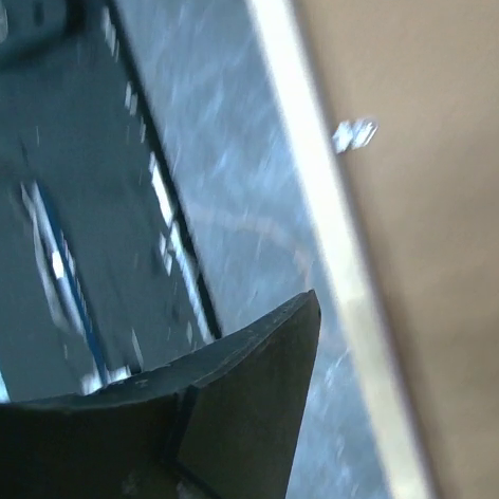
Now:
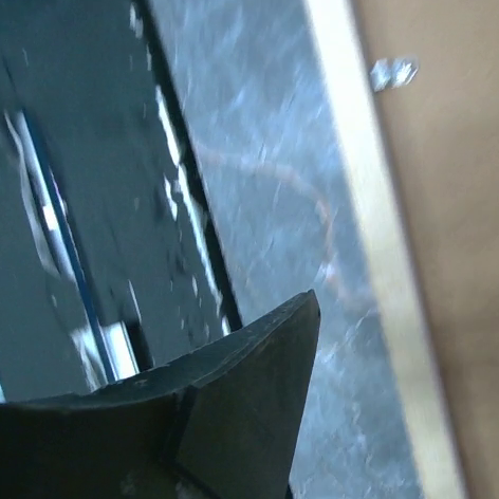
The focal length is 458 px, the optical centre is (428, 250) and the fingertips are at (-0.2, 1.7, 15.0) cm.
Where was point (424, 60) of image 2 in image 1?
[381, 121]
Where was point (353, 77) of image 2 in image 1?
[317, 143]
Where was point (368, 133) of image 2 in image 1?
[332, 192]
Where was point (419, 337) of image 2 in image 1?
[390, 374]
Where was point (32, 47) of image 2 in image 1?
[44, 127]
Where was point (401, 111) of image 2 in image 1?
[363, 168]
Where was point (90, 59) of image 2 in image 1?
[92, 135]
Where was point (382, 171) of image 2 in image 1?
[347, 223]
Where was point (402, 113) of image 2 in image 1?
[364, 170]
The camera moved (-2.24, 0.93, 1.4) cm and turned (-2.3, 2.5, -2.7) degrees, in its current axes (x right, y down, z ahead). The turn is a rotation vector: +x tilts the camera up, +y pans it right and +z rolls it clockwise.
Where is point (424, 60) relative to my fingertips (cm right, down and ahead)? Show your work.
Same point in image 1: (381, 121)
Lens distortion: small
Without the rotation = (381, 121) rotated by (2.3, -2.5, 2.7) degrees = (367, 98)
Parallax in x = 367 - 424 = -57 px
Pixels from centre = 367 - 428 = -61 px
Depth = (focal length * move right - pixels from centre * move ahead) / parallax = (458 * (-2.24) - (-61) * 1.4) / (-57) = (-1025.92 - (-85.4)) / (-57) = -940.52 / (-57) = 16.5 cm
Right of the camera = (x - centre x) * depth / focal length = (424 - 428) * 16.5 / 458 = -0.1 cm
Down from the camera = (y - centre y) * depth / focal length = (60 - 250) * 16.5 / 458 = -6.8 cm
From the fingertips = (right, down, depth) - fingertips = (-0.1, -6.8, 16.5) - (-0.2, 1.7, 15.0) = (0.1, -8.5, 1.5) cm
Between the fingers? no
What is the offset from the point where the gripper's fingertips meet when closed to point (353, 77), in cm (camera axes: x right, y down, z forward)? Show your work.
Same point in image 1: (317, 143)
Lens distortion: small
Without the rotation = (317, 143) rotated by (2.3, -2.5, 2.7) degrees = (300, 116)
Parallax in x = 300 - 353 = -53 px
Pixels from centre = 300 - 428 = -128 px
Depth = (focal length * move right - pixels from centre * move ahead) / parallax = (458 * (-2.24) - (-128) * 1.4) / (-53) = (-1025.92 - (-179.2)) / (-53) = -846.72 / (-53) = 16.0 cm
Right of the camera = (x - centre x) * depth / focal length = (353 - 428) * 16.0 / 458 = -2.6 cm
Down from the camera = (y - centre y) * depth / focal length = (77 - 250) * 16.0 / 458 = -6.0 cm
From the fingertips = (right, down, depth) - fingertips = (-2.6, -6.0, 16.0) - (-0.2, 1.7, 15.0) = (-2.4, -7.7, 1.0) cm
Between the fingers? no
